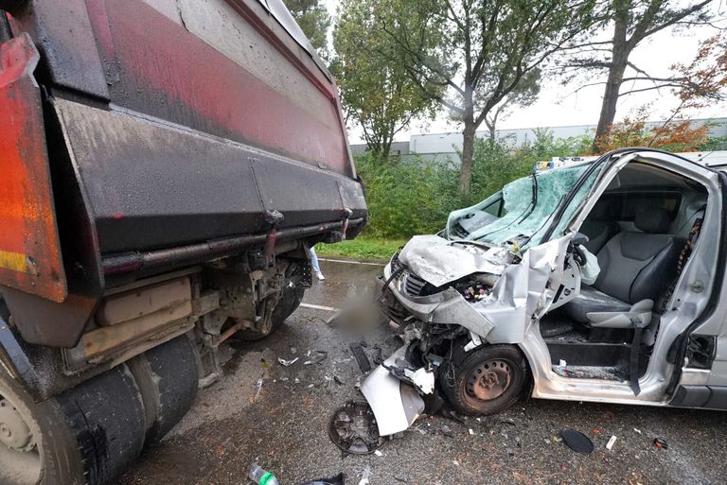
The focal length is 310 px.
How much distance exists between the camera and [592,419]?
2473 millimetres

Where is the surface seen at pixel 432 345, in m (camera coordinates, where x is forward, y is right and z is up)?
(2.38, 0.53, -0.79)

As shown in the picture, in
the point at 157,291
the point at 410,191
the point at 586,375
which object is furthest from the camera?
the point at 410,191

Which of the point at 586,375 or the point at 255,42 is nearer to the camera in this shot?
the point at 255,42

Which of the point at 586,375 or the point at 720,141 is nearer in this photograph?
the point at 586,375

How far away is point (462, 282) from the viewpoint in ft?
7.79

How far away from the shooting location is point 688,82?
316 inches

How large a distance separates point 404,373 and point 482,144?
11.6 m

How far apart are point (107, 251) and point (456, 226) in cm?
348

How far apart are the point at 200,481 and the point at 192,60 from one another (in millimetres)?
2362

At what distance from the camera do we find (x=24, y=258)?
948 millimetres

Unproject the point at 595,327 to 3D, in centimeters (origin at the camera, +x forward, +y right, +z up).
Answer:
(256, 192, -70)

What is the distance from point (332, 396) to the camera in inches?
103

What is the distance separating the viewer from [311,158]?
250cm

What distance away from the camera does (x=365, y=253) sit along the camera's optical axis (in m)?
7.71

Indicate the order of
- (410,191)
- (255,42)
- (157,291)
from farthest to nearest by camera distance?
(410,191) > (255,42) > (157,291)

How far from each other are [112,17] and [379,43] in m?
8.34

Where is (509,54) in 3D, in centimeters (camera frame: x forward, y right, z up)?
(682, 322, 415)

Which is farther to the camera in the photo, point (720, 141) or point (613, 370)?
point (720, 141)

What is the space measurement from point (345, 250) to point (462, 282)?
575 cm

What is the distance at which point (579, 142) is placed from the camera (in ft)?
40.7

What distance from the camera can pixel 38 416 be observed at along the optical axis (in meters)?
1.37

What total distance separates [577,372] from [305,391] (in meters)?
2.25
